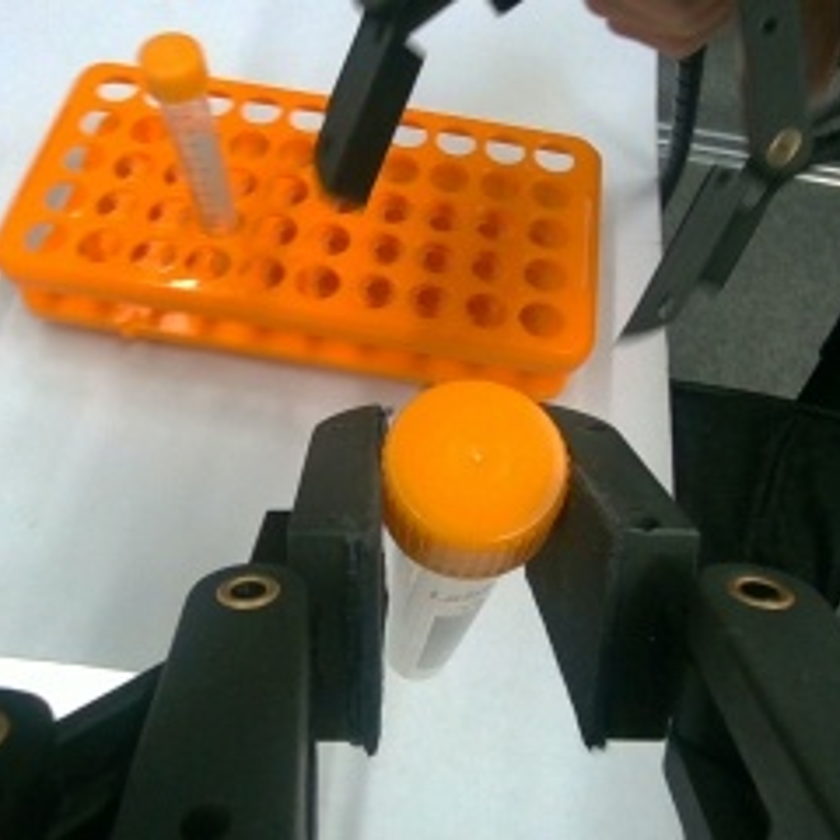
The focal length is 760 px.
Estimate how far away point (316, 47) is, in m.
0.432
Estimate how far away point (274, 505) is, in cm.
30.9
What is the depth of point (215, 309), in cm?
30.1
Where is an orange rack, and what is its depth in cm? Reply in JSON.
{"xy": [428, 288], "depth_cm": 30.5}
